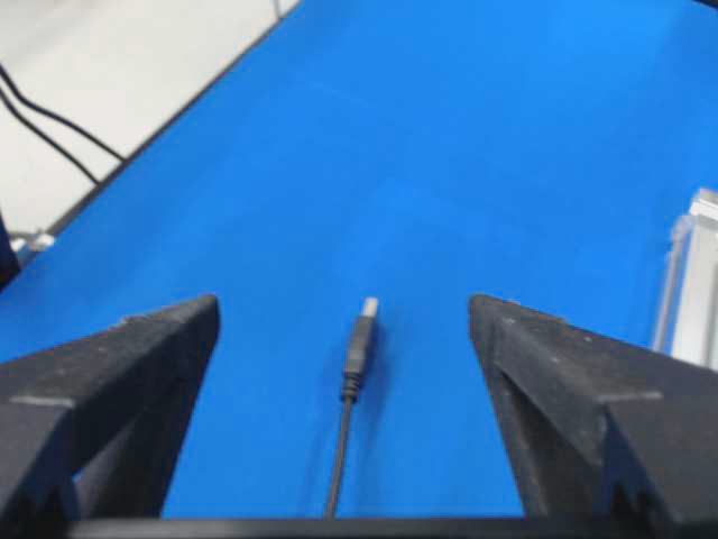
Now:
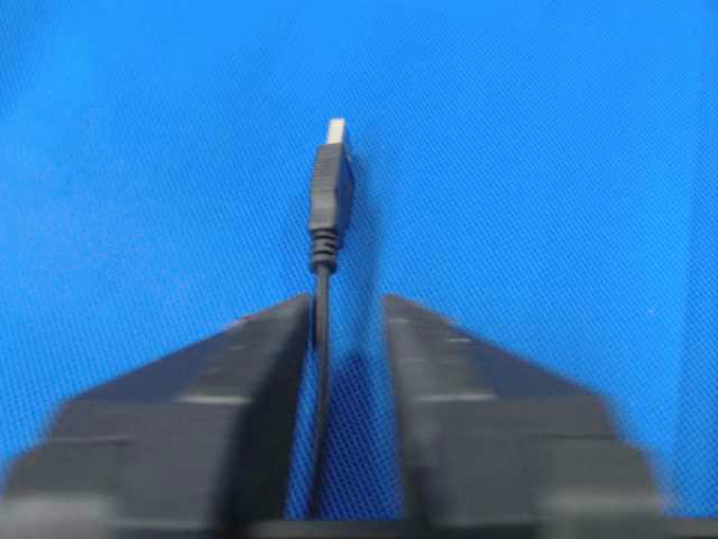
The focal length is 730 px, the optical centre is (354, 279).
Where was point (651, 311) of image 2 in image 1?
hidden
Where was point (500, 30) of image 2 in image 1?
[501, 260]
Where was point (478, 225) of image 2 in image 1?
[464, 395]
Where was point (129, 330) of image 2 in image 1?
[217, 426]
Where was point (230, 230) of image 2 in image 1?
[294, 369]
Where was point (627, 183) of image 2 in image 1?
hidden
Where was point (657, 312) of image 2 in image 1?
hidden
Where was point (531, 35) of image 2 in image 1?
[522, 267]
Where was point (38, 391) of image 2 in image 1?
hidden
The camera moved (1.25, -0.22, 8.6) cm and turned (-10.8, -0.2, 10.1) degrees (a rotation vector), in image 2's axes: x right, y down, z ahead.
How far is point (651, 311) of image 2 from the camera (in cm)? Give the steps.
In image 1: hidden, so can't triangulate
Depth ≈ 18.0 cm
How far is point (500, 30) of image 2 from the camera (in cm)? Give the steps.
In image 1: (501, 260)
Lens distortion: small
With the camera's turn undone = (501, 260) rotated by (10.8, 0.2, -10.1) degrees = (489, 94)
Parallax in y = 94 − 30 = 64 px
Pixels from centre = 94 − 279 = -185 px
Depth = (focal length × move down − pixels from centre × move ahead) ÷ parallax = (730 × (-0.22) − (-185) × 8.6) ÷ 64 = (-160.6 − (-1591)) ÷ 64 = 1430.4 ÷ 64 = 22.4 cm
